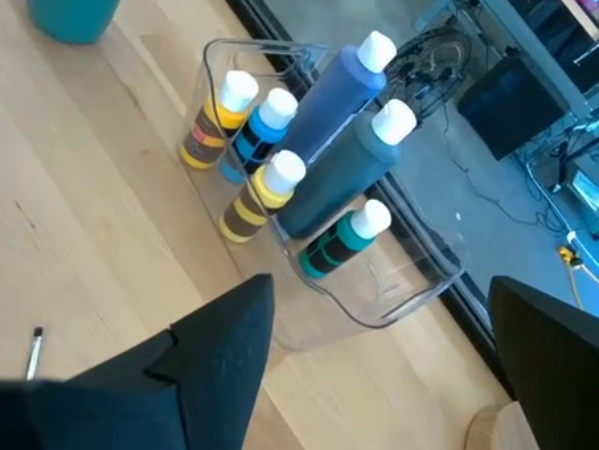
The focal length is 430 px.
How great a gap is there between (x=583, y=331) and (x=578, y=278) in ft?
9.36

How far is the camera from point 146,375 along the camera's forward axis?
0.204 ft

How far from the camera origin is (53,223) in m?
0.32

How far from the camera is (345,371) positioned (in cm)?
38.2

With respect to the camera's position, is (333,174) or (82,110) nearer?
(333,174)

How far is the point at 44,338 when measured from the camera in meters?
0.29

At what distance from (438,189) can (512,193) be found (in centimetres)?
71.7

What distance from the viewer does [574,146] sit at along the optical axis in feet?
9.82

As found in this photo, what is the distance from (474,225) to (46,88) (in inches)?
81.14

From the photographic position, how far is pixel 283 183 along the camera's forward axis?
0.32m

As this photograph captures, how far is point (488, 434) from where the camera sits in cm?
39.2

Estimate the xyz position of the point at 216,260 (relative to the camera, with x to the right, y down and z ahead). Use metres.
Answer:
(-0.068, 0.029, 0.371)

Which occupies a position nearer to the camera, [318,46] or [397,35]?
[318,46]

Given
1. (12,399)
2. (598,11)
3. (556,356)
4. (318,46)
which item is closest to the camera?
(12,399)

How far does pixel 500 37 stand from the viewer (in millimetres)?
2776

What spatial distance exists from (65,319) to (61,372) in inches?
1.32

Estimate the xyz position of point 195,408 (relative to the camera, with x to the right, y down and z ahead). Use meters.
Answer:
(-0.015, 0.027, 0.065)

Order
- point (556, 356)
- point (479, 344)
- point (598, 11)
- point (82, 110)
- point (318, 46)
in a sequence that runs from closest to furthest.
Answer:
point (556, 356) → point (82, 110) → point (318, 46) → point (479, 344) → point (598, 11)

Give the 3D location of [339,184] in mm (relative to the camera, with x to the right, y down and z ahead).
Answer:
(34, -33, 354)

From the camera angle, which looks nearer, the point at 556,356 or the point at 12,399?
the point at 12,399

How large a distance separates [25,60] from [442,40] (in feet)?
5.99

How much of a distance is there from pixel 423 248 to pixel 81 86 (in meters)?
0.37

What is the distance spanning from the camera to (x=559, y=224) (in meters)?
2.62
